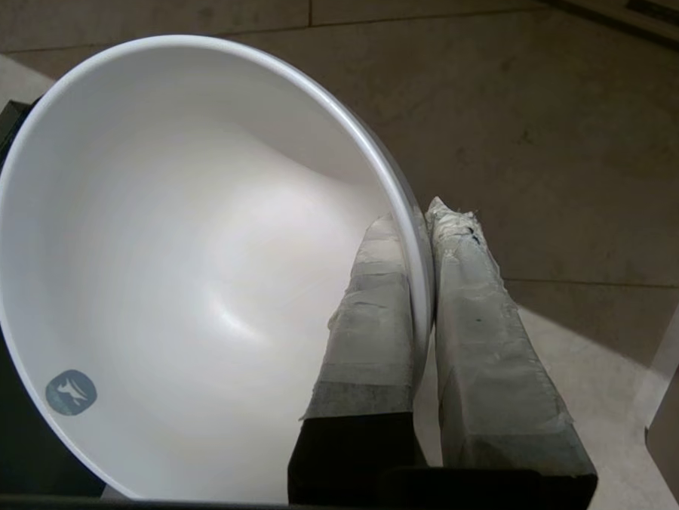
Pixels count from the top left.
Q1. The spot at (368, 17) or the dish at (181, 264), which one's closer?
A1. the dish at (181, 264)

Q2. Who is nearer to the camera, the spot at (308, 155) or the spot at (558, 50)?
A2. the spot at (308, 155)

Q3. Which is closest to the camera between the spot at (625, 455) and the spot at (142, 449)?
A3. the spot at (142, 449)

